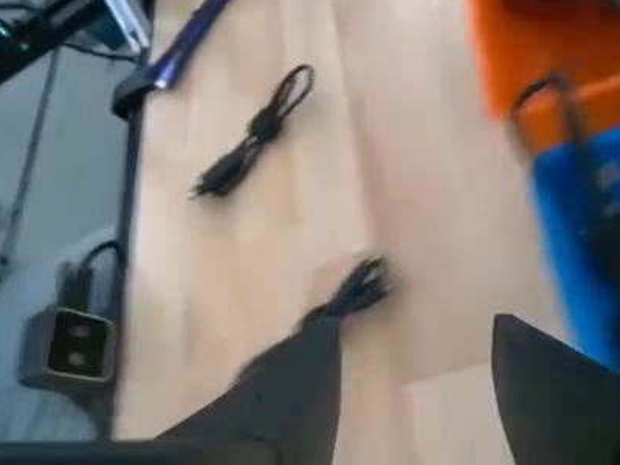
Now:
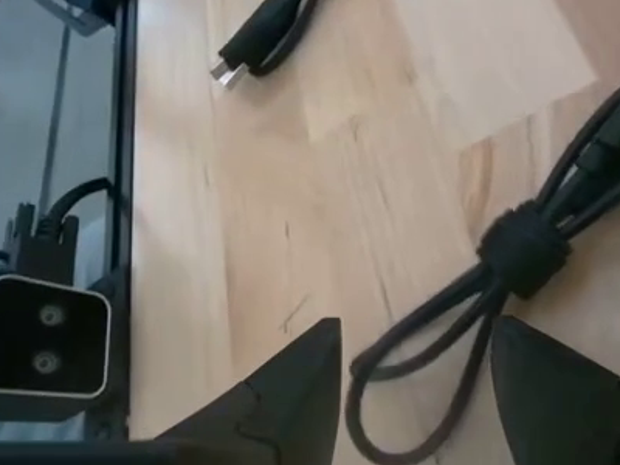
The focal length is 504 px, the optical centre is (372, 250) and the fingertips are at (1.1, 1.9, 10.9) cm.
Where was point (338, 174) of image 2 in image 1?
[252, 270]
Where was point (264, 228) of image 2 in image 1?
[209, 293]
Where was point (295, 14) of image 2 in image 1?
[240, 166]
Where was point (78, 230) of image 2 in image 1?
[92, 275]
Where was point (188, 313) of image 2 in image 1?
[160, 338]
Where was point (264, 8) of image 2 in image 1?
[222, 163]
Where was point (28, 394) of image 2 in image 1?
[69, 376]
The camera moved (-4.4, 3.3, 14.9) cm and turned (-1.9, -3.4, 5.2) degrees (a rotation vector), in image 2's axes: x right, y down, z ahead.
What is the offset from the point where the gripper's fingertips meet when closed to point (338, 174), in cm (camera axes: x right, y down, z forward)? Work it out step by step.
Same point in image 1: (252, 270)
Lens distortion: small
With the camera's turn undone = (252, 270) rotated by (1.9, 3.4, -5.2) degrees = (285, 262)
Shift in y = 262 − 174 = 88 px
Pixels from centre = 262 − 250 = 12 px
Depth = (focal length × move down − pixels from centre × move ahead) ÷ shift = (504 × 3.3 − 12 × 14.9) ÷ 88 = (1663.2 − 178.8) ÷ 88 = 1484.4 ÷ 88 = 16.9 cm
Right of the camera = (x − centre x) × depth ÷ focal length = (338 − 372) × 16.9 ÷ 504 = -1.1 cm
Down from the camera = (y − centre y) × depth ÷ focal length = (174 − 250) × 16.9 ÷ 504 = -2.5 cm
From the fingertips = (right, down, depth) − fingertips = (-1.1, -2.5, 16.9) − (1.1, 1.9, 10.9) = (-2.2, -4.4, 6.0) cm
Would closing now pinch that exact spot? no
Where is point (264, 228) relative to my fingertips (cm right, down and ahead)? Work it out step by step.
Same point in image 1: (209, 293)
Lens distortion: small
With the camera's turn undone = (209, 293) rotated by (1.9, 3.4, -5.2) degrees = (246, 289)
Shift in y = 289 − 228 = 61 px
Pixels from centre = 289 − 250 = 39 px
Depth = (focal length × move down − pixels from centre × move ahead) ÷ shift = (504 × 3.3 − 39 × 14.9) ÷ 61 = (1663.2 − 581.1) ÷ 61 = 1082.1 ÷ 61 = 17.7 cm
Right of the camera = (x − centre x) × depth ÷ focal length = (264 − 372) × 17.7 ÷ 504 = -3.8 cm
Down from the camera = (y − centre y) × depth ÷ focal length = (228 − 250) × 17.7 ÷ 504 = -0.8 cm
From the fingertips = (right, down, depth) − fingertips = (-3.8, -0.8, 17.7) − (1.1, 1.9, 10.9) = (-4.9, -2.7, 6.8) cm
Would closing now pinch that exact spot? no
